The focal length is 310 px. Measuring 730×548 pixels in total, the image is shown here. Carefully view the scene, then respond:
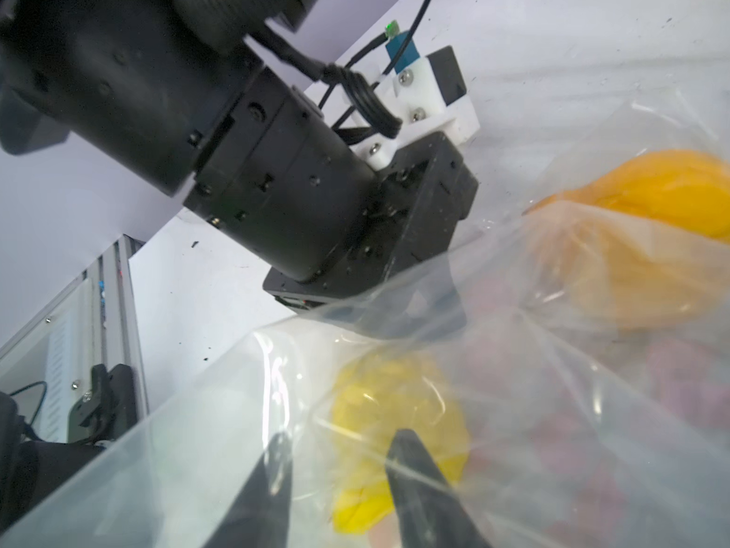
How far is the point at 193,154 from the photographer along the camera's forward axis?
99 mm

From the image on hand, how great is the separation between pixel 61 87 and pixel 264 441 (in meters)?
0.203

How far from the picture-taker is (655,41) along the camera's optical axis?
0.240 metres

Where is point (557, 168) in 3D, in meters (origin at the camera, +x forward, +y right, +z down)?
(0.221, 0.128, -0.066)

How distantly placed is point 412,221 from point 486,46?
286 mm

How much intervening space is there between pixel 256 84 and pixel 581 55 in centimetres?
27.8

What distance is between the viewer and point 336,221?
0.124 meters

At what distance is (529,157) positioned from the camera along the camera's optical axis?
0.767 feet

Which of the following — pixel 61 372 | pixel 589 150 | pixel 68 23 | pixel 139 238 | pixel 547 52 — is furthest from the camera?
pixel 139 238

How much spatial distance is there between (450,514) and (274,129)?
0.113m

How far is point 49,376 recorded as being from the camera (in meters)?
0.343

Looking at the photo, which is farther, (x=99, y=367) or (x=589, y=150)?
(x=99, y=367)

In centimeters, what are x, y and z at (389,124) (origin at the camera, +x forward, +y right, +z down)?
(12.9, 0.9, -5.7)

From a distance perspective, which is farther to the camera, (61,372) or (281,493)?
(61,372)

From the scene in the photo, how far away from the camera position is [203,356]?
267 mm

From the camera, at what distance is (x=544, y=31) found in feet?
0.950

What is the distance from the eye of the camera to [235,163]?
104 millimetres

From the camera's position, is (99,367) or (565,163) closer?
(565,163)

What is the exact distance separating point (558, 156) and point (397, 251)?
179mm

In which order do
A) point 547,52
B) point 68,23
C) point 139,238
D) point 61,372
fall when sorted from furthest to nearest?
point 139,238 > point 61,372 > point 547,52 > point 68,23

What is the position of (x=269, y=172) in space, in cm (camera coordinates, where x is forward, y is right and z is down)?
(11.0, -3.5, -3.4)

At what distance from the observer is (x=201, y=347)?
273mm

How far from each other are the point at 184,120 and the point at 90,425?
306mm
